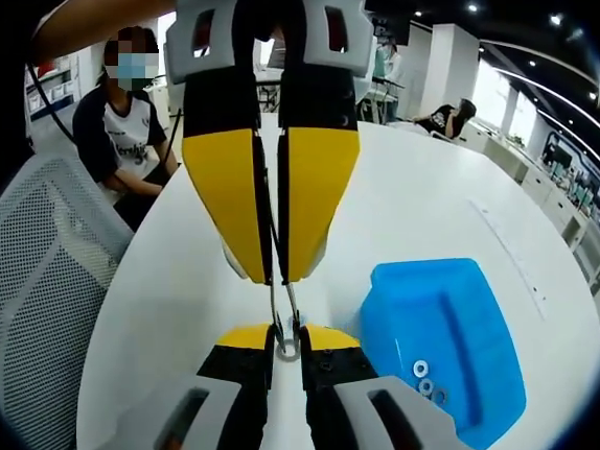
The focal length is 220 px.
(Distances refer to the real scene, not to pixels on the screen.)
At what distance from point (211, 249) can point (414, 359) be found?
0.22 metres

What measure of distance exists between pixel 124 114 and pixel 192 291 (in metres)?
0.75

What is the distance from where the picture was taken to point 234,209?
0.06m

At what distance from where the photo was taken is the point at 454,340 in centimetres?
15.1

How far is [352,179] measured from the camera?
1.168ft

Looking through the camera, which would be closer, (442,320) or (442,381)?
(442,381)

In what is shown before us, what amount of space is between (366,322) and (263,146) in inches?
14.86

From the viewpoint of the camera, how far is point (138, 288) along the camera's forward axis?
0.17 meters

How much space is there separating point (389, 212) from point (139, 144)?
81.0cm

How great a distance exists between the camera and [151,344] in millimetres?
130

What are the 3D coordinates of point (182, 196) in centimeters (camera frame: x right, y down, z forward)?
(-16.6, -4.0, 28.0)

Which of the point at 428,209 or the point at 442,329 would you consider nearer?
the point at 442,329

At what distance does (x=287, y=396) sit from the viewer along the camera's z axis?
0.397ft

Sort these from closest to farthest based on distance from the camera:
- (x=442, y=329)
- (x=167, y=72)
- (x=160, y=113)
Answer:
(x=167, y=72) → (x=442, y=329) → (x=160, y=113)

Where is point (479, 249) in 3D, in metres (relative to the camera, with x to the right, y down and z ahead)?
(0.277, 0.036, 0.256)

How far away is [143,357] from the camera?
119mm

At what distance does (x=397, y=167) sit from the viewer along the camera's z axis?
42.0 cm

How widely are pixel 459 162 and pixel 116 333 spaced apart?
2.780 feet

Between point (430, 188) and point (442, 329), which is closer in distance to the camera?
point (442, 329)

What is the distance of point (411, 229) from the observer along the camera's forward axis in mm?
273

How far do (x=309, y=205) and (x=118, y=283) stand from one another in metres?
0.22

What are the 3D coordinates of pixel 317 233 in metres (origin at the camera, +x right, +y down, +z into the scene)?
(0.005, 0.002, 0.064)

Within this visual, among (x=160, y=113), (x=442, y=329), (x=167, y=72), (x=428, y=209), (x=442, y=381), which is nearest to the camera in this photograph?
(x=167, y=72)
